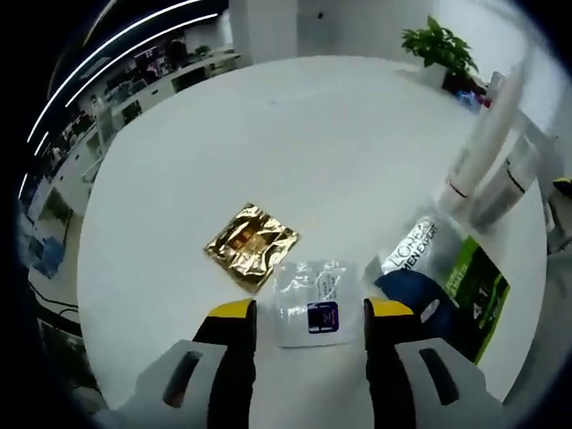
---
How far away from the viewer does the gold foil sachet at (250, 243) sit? Maybe 154 mm.
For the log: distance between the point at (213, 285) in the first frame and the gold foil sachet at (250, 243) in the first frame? Estimated: 48 mm.
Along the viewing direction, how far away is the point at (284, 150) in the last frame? Looks like 221 mm.
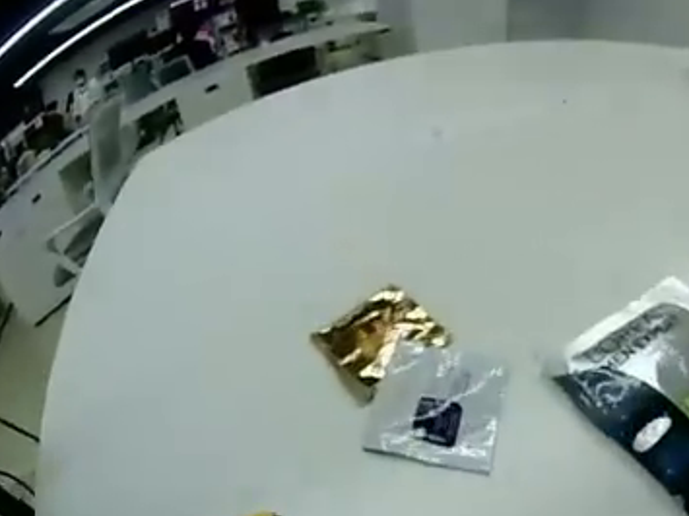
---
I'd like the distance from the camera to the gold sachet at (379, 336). Roughly 232 mm from the viewpoint.
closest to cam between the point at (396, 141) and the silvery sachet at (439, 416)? the silvery sachet at (439, 416)
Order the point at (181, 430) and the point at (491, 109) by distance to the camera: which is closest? It's the point at (181, 430).
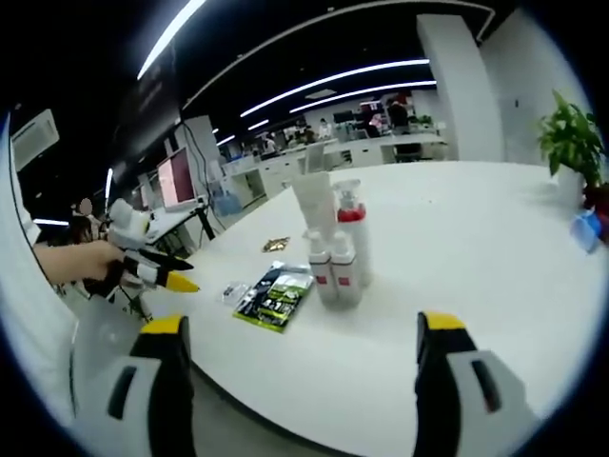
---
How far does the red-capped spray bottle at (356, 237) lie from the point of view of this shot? 266 mm.
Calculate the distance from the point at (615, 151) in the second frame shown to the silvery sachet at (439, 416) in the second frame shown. 341 mm or so.
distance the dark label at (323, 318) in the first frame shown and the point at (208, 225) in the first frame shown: The distance is about 131 mm.
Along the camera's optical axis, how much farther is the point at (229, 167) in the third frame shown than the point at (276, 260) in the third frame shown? 3125 mm.
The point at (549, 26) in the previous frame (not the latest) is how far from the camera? 2533 mm from the camera.
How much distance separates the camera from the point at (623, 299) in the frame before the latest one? I'd say 199 mm.
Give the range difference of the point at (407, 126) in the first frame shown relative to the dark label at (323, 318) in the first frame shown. The point at (407, 126) in the first frame shown sits 149 mm further back.
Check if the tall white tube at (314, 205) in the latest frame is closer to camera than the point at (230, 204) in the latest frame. yes
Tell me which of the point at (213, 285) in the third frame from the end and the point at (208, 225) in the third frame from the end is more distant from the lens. The point at (208, 225) in the third frame from the end, by depth.
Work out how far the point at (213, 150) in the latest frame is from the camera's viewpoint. 4416 mm from the camera.
